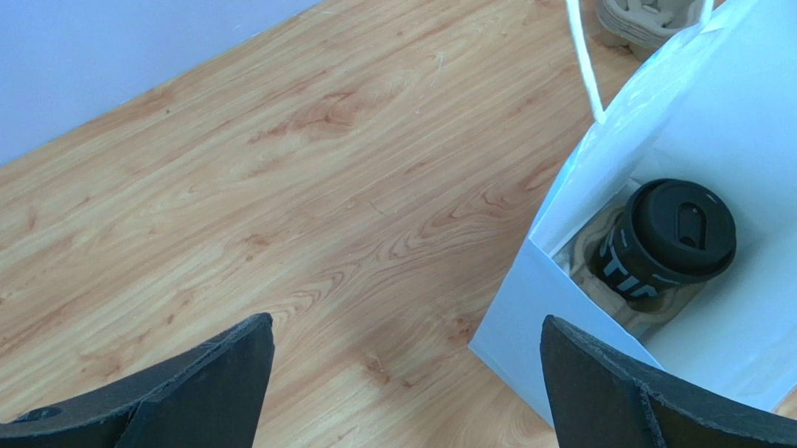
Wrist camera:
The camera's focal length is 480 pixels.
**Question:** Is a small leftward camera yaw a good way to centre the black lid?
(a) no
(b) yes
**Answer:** a

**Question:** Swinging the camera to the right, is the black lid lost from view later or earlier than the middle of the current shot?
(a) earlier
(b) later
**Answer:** b

